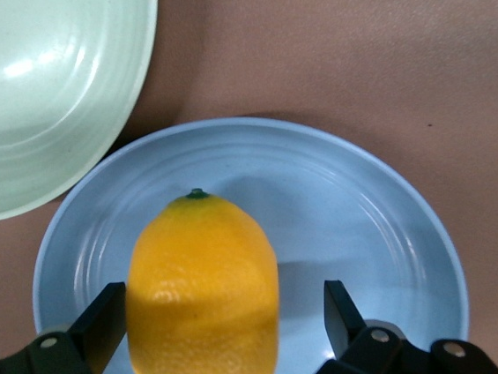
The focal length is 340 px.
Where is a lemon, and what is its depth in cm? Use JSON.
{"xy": [202, 286], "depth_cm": 11.8}
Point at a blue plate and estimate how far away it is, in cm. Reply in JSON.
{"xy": [360, 215], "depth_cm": 15.5}
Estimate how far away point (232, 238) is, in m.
0.128
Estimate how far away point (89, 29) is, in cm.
14.1
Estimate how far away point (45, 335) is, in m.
0.106
